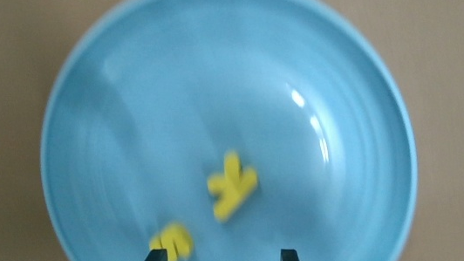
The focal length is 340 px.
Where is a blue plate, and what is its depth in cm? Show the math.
Position in the image: (136, 99)
Edge pixels: (41, 159), (416, 159)
Size in pixels = 416 - 41 = 375 px
True size ≈ 19.4 cm
Distance = focal length × true size / size in pixels = 340 × 19.4 / 375 = 17.6 cm
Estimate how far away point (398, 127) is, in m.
0.166
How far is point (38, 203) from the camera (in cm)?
21.9
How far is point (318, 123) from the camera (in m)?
0.184
